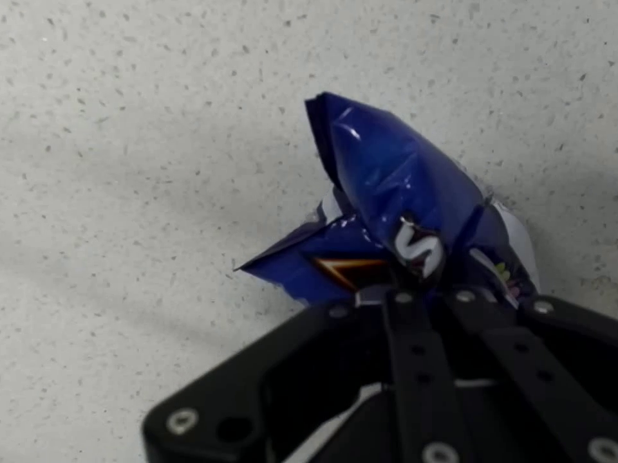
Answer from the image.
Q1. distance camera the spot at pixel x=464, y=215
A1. From the viewpoint of this photo, the spot at pixel x=464, y=215 is 0.150 metres away.

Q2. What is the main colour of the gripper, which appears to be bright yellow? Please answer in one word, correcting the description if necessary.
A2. Black

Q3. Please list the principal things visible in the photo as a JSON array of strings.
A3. ["wrapper", "gripper", "speckled surface"]

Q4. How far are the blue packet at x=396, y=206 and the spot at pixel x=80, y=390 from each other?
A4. The distance separating the blue packet at x=396, y=206 and the spot at pixel x=80, y=390 is roughly 0.235 metres.

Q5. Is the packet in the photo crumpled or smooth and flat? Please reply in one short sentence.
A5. The packet is crumpled.

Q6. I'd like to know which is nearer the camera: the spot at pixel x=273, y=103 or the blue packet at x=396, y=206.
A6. Between the spot at pixel x=273, y=103 and the blue packet at x=396, y=206, the one closer to the camera is the blue packet at x=396, y=206.

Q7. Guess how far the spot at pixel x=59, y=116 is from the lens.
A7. The distance between the camera and the spot at pixel x=59, y=116 comes out to 0.210 metres.

